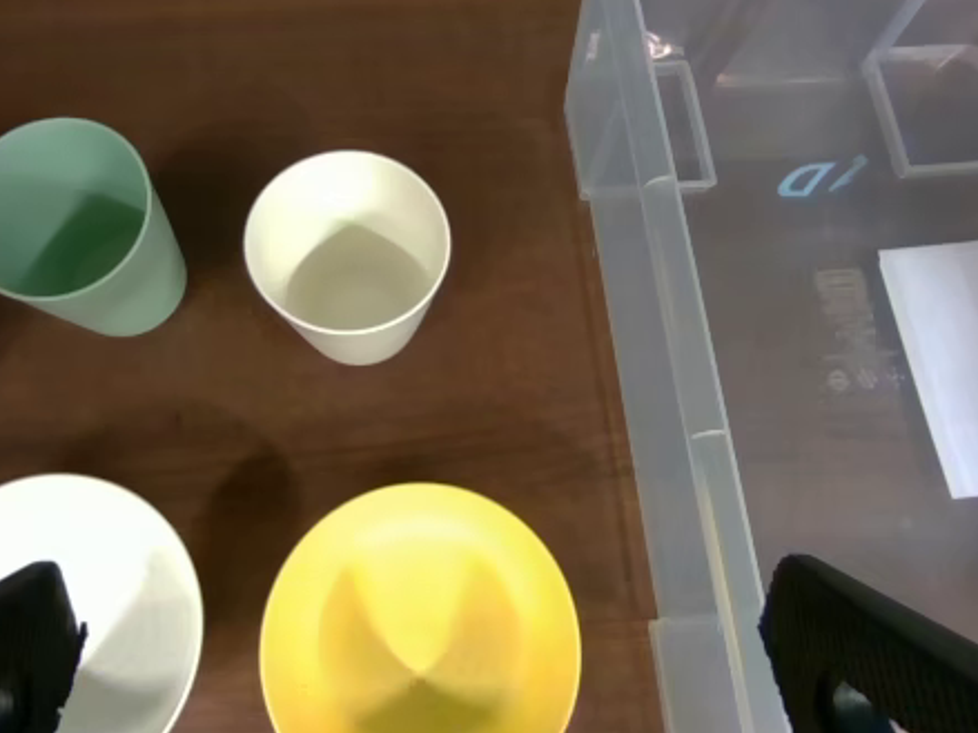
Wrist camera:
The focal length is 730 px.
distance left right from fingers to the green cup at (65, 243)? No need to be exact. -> 170 mm left.
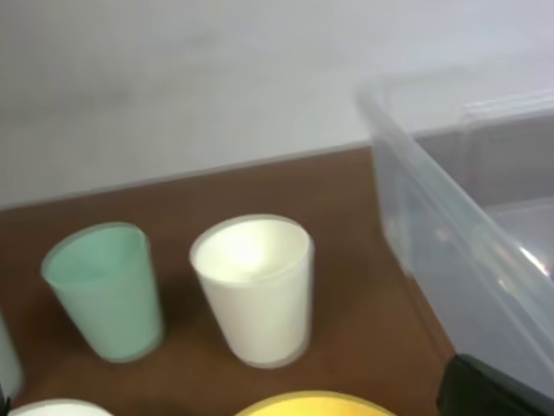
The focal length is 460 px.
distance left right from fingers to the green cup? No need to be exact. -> 107 mm left.
